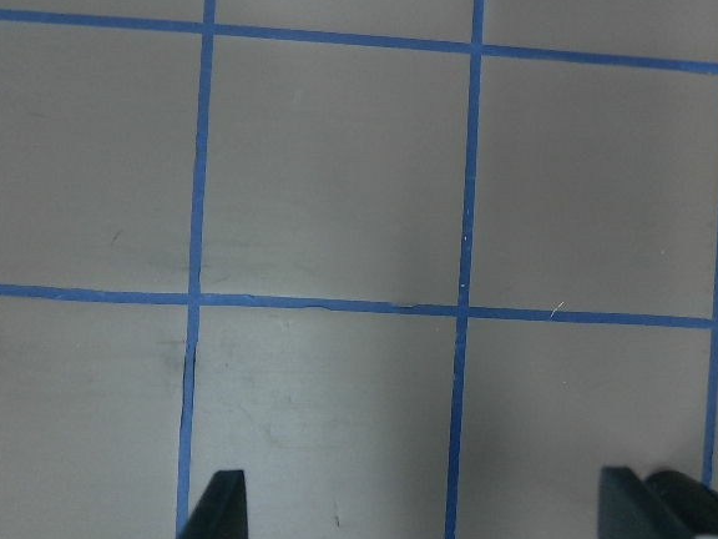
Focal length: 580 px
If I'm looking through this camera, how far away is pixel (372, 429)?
52.2 cm, roughly.

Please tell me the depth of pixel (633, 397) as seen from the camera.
Looks like 52.7 cm.

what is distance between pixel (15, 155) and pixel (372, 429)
Straight line: 39.7 cm.

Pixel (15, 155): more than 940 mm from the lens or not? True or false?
false

